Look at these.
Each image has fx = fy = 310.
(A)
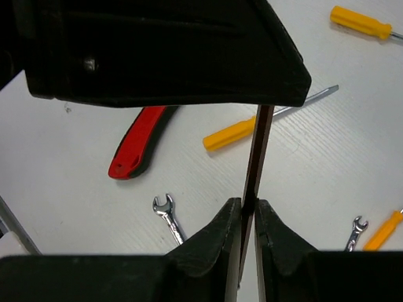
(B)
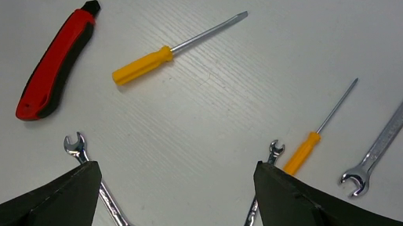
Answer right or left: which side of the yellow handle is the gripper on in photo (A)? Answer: left
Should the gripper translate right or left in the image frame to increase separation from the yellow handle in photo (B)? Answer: right
